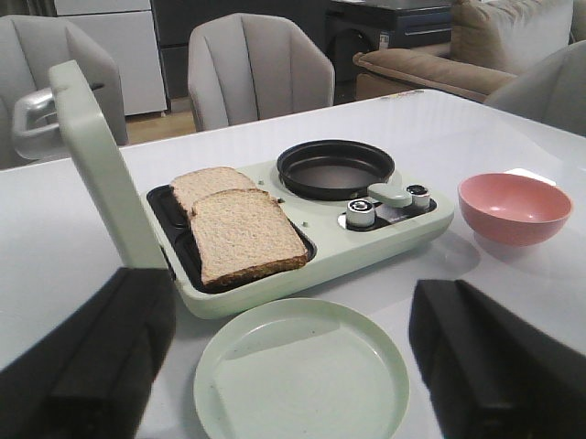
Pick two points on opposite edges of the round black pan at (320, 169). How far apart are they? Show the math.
Physical size ≈ 15.8 cm
Edge pixels: (278, 170), (393, 170)
Size in the image = 393 - 278 = 115 px
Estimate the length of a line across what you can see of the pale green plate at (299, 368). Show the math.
Physical size ≈ 18.3 cm
Edge pixels: (197, 368), (405, 368)
Size in the image = 405 - 197 = 208 px
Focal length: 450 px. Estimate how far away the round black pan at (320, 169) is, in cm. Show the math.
Distance from the camera = focal length · physical size / size in the image = 450 · 15.8 / 115 = 61.8 cm
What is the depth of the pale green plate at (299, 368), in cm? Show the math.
Distance from the camera = focal length · physical size / size in the image = 450 · 18.3 / 208 = 39.6 cm
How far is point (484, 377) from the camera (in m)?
0.076
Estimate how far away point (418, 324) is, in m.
0.102
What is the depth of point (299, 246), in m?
0.458
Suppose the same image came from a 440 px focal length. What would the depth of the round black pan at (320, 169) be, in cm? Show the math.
Distance from the camera = focal length · physical size / size in the image = 440 · 15.8 / 115 = 60.5 cm
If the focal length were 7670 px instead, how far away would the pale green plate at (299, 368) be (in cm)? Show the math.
Distance from the camera = focal length · physical size / size in the image = 7670 · 18.3 / 208 = 674.8 cm
